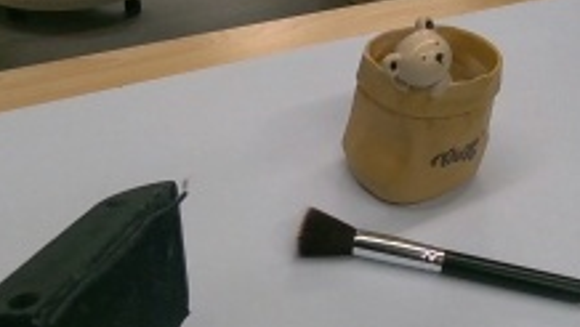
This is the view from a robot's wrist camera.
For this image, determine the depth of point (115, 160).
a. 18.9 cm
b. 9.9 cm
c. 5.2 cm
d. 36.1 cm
d. 36.1 cm
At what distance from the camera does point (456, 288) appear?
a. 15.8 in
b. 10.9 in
b. 10.9 in
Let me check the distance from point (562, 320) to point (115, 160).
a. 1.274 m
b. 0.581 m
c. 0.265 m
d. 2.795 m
c. 0.265 m
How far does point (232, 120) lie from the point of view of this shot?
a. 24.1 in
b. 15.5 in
b. 15.5 in
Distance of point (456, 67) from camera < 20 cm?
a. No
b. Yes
a. No
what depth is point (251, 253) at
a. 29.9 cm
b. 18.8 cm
a. 29.9 cm
